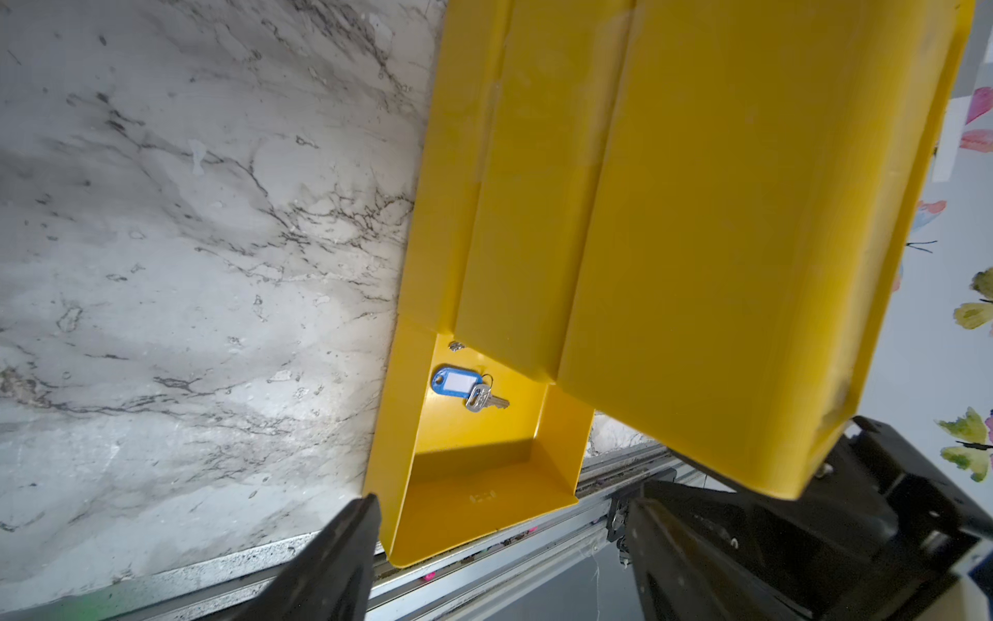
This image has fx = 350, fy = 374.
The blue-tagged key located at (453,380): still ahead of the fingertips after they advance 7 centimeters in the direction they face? Yep
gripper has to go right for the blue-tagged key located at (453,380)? Nope
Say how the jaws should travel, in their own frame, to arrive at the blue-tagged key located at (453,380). 3.9 centimeters left, 8.2 centimeters down, 16.6 centimeters forward
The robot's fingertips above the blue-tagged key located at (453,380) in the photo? Nope
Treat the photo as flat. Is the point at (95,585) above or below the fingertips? Below
